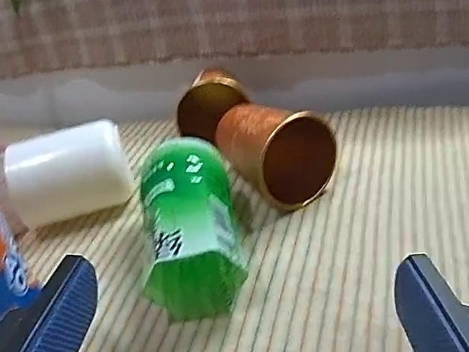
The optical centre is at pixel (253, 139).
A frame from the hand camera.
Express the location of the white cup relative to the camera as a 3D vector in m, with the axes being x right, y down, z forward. -0.138, 0.029, 0.343
